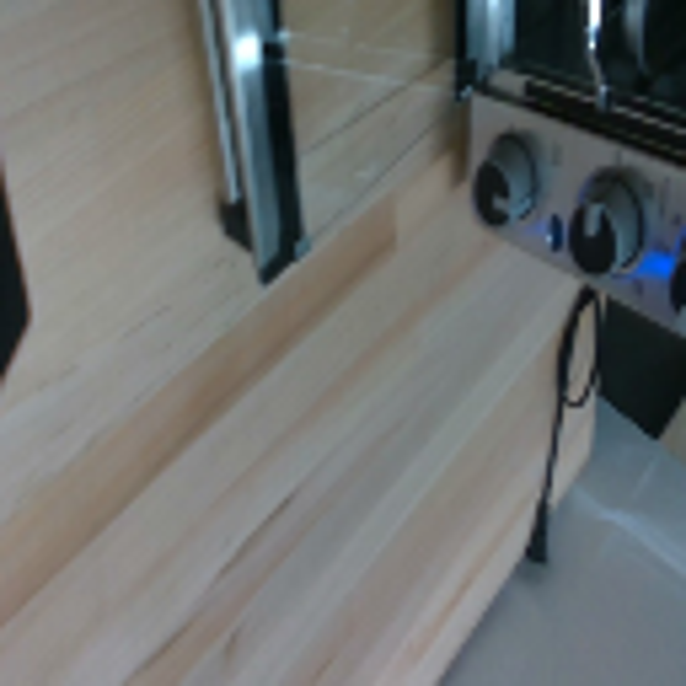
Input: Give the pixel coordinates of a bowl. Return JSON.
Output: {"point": null}
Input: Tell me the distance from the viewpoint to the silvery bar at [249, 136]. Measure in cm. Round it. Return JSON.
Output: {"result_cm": 29}
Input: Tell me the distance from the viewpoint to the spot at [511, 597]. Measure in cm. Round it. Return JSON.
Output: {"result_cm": 75}
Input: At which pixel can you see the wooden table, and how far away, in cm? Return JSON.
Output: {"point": [297, 458], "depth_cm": 43}
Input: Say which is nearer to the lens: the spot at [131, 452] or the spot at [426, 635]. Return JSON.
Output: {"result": "spot at [131, 452]"}
